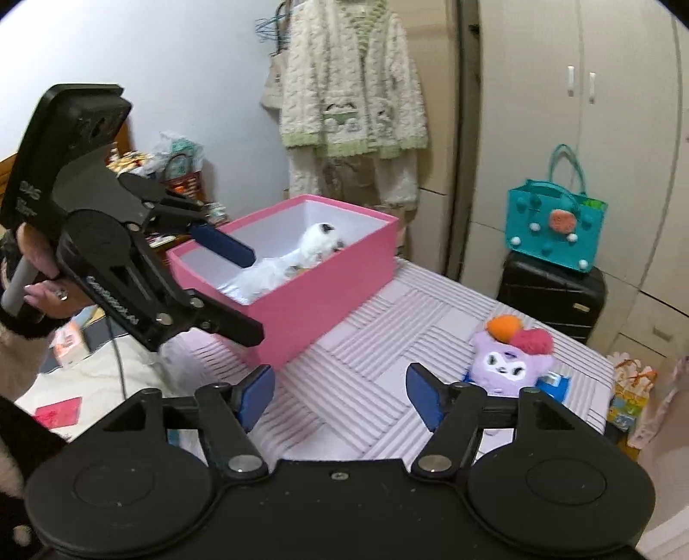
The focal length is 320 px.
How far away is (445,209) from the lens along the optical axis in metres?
1.312

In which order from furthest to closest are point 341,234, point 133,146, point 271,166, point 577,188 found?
point 271,166, point 133,146, point 577,188, point 341,234

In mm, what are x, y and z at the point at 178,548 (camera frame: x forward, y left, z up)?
(33, 24, -38)

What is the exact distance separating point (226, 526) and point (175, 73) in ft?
5.178

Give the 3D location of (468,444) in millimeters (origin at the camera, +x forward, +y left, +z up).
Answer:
(63, -29, -33)

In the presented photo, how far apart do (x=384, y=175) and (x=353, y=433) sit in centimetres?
120.6

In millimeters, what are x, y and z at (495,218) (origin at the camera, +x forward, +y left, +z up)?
(1043, -566, 290)

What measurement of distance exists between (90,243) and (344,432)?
27.8 cm

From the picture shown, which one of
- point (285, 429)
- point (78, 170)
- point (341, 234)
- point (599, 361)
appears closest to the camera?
point (78, 170)

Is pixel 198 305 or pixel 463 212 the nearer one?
pixel 198 305

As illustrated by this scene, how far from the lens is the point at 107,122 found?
0.444ft

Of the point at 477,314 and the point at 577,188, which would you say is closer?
the point at 477,314

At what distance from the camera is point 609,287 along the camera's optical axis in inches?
32.08

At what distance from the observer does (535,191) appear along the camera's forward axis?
0.799 meters

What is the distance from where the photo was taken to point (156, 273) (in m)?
0.143

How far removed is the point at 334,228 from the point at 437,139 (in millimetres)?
923

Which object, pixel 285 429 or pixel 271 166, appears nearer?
pixel 285 429

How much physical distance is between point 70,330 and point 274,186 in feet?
4.114

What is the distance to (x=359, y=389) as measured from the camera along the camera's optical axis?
354mm

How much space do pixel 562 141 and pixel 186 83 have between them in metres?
1.500

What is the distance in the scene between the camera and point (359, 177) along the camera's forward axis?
1497mm

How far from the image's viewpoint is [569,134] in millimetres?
706

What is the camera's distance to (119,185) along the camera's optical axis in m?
0.170
